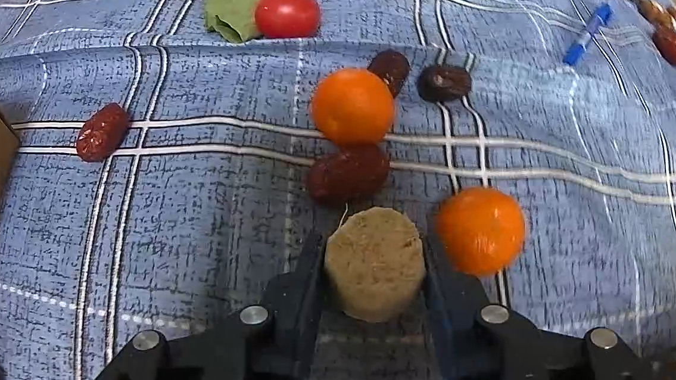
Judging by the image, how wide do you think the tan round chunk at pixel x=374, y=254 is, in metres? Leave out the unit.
0.028
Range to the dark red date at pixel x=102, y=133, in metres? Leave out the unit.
0.128
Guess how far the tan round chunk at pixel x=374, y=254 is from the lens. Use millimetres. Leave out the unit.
103
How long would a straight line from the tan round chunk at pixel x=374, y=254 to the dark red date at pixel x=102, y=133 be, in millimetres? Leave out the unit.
127
